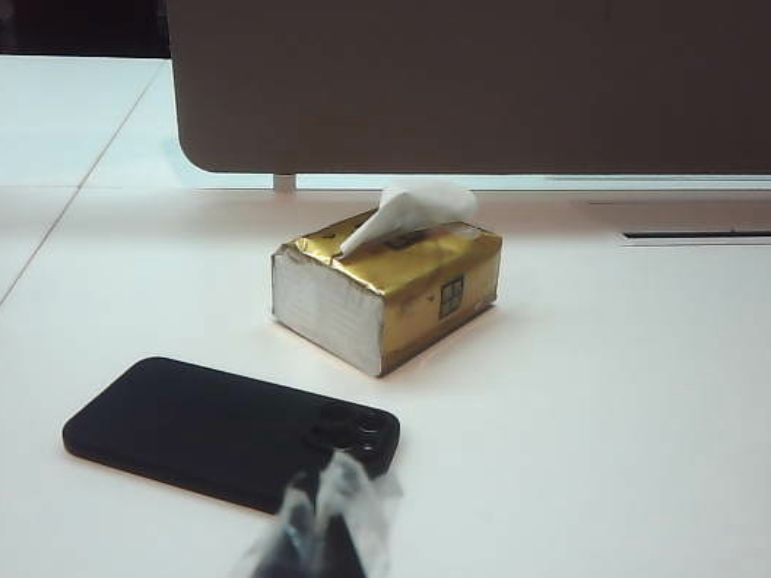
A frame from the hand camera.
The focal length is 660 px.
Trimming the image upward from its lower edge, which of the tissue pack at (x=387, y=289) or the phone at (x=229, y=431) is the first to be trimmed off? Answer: the phone
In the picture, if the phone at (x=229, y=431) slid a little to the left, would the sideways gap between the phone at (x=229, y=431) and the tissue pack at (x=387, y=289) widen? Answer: yes
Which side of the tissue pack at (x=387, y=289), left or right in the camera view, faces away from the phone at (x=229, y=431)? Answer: right
